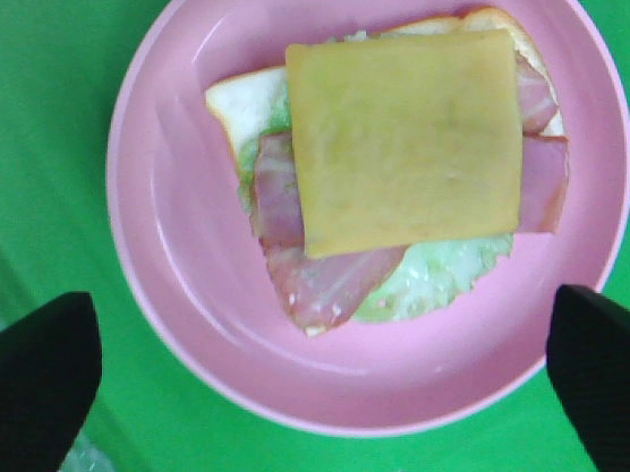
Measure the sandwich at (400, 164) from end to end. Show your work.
Real span ≈ 13.1 cm
Edges: (250, 218), (557, 108)
Span in the image = √((557 − 250)² + (218 − 108)²) = 326 px
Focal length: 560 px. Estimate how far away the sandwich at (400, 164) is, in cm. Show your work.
Depth = focal length × real span ÷ span in the image = 560 × 13.1 ÷ 326 = 22.5 cm
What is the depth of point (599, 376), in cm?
10.3
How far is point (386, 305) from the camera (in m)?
0.23
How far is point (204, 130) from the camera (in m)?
0.23
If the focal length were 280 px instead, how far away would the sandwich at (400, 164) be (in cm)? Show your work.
Depth = focal length × real span ÷ span in the image = 280 × 13.1 ÷ 326 = 11.3 cm
